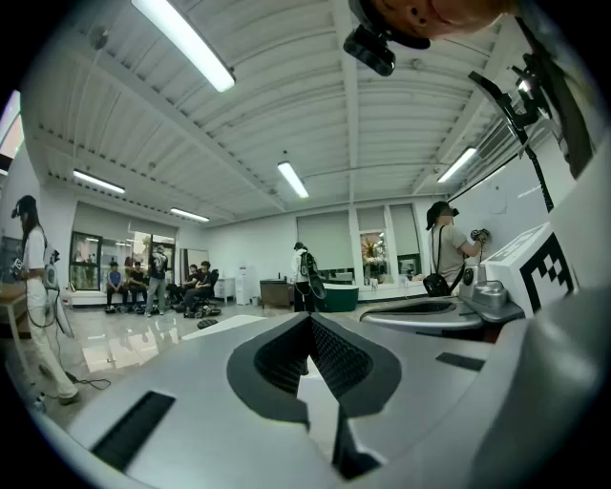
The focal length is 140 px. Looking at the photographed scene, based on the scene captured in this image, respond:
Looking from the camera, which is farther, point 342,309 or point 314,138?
point 342,309

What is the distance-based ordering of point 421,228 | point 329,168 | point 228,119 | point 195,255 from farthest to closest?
point 195,255 > point 421,228 > point 329,168 > point 228,119

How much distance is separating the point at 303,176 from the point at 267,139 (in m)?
1.153

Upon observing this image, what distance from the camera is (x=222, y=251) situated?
4830mm

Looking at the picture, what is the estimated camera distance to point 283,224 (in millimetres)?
4410

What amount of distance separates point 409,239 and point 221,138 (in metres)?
4.706

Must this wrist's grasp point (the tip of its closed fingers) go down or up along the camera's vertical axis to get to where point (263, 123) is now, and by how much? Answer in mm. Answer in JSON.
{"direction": "up", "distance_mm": 1626}

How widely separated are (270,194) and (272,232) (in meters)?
1.413

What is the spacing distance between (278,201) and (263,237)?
1.370 meters

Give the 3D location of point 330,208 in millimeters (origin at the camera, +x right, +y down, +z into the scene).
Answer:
(673, -996, 4151)

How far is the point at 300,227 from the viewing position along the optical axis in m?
4.361

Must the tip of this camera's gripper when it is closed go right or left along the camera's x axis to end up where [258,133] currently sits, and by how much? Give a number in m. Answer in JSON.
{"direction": "left", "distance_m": 0.705}

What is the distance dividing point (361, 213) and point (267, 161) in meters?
2.835

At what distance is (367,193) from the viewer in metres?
3.691

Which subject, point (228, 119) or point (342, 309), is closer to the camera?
point (228, 119)

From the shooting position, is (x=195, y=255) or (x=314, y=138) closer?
(x=314, y=138)

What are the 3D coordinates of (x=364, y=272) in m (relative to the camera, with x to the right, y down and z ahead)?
(1.533, 0.823, 3.745)

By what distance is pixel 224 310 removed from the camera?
3183 millimetres

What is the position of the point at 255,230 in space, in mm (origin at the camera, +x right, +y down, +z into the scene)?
(-1738, -394, 4616)

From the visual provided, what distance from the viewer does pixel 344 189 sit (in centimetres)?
355.5

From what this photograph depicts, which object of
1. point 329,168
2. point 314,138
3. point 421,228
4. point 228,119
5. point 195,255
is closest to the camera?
point 228,119

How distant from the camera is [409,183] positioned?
319.3 cm

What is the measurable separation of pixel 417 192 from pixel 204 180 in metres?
5.226

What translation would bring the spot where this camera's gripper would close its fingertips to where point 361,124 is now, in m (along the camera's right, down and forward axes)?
(0.740, -1.707, 1.513)

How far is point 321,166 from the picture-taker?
2610 millimetres

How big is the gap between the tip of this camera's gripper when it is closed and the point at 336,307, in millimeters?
3361

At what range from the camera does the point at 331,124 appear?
1.645 meters
